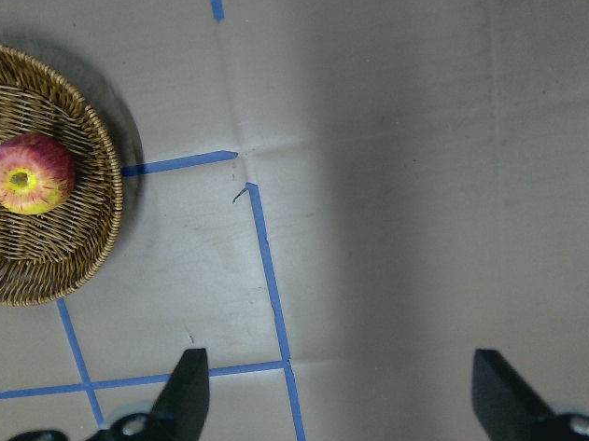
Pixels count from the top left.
Is the distance from the camera to pixel [467, 306] greater than the distance to pixel [10, 52]? yes
Give the pixel coordinates of the basket. [50, 265]
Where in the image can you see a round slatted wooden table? not in view
I'd like the distance from the camera to pixel [125, 191]. Use centimetres. Digits only. 43.7
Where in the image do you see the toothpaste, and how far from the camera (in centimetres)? not in this picture
